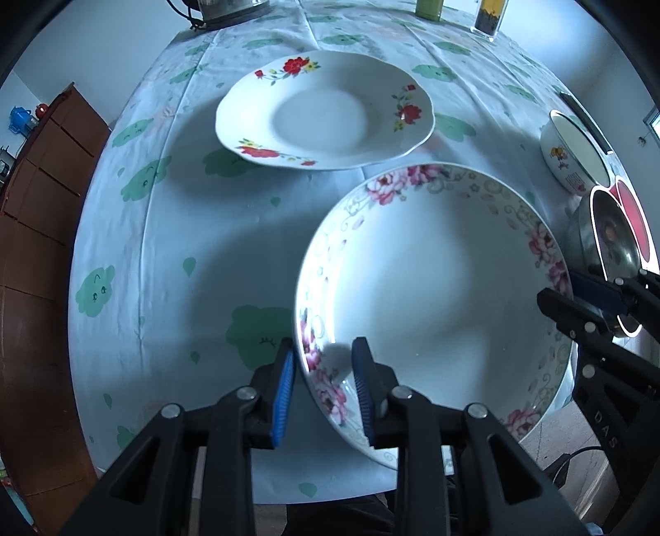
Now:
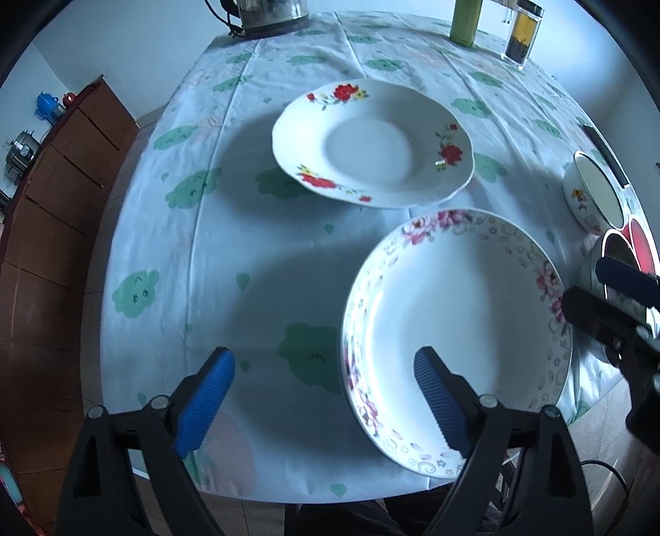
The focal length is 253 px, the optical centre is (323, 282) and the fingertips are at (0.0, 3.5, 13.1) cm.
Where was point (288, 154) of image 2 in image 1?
[231, 130]
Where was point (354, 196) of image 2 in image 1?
[297, 161]
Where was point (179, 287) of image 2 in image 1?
[131, 280]
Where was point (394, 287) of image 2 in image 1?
[360, 252]
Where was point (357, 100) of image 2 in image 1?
[308, 72]
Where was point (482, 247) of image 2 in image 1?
[463, 207]
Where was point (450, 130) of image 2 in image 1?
[408, 90]
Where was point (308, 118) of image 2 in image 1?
[256, 94]
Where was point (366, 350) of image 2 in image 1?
[327, 324]
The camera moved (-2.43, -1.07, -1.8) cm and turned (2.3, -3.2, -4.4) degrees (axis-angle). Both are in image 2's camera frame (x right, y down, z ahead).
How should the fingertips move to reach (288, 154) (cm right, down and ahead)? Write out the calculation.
In image 1: (231, 130)
Lens distortion: too large to triangulate
Depth ≈ 18.9 cm
Right of the camera ≈ -2.9 cm
Down from the camera ≈ -10.5 cm
From the fingertips = (right, down, depth) − fingertips = (-2.9, -10.5, 18.9) − (0.0, 3.5, 13.1) = (-2.9, -14.0, 5.8) cm
Between the fingers? no
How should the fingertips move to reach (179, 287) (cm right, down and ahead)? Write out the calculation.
In image 1: (131, 280)
Lens distortion: too large to triangulate
Depth ≈ 19.2 cm
Right of the camera ≈ -12.3 cm
Down from the camera ≈ 0.4 cm
From the fingertips = (right, down, depth) − fingertips = (-12.3, 0.4, 19.2) − (0.0, 3.5, 13.1) = (-12.3, -3.1, 6.1) cm
Between the fingers? no
